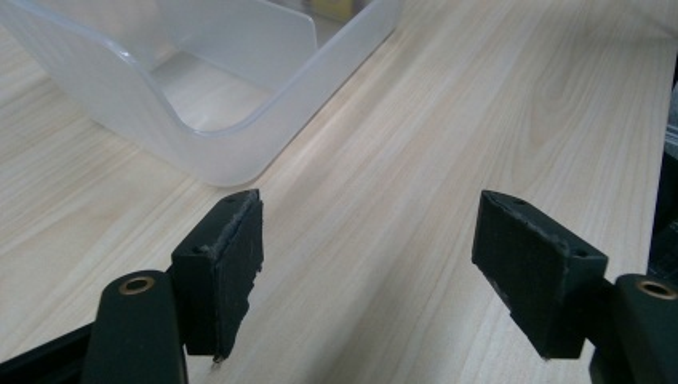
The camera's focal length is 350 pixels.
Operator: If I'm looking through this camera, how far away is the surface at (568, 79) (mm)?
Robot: 255 millimeters.
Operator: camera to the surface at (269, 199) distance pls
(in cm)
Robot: 18.9 centimeters.
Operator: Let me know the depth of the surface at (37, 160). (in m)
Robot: 0.197 meters.
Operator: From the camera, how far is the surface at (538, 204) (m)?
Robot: 0.192 meters.
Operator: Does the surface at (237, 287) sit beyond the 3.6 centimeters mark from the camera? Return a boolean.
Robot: True
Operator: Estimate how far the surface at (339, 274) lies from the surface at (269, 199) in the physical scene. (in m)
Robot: 0.057 meters.
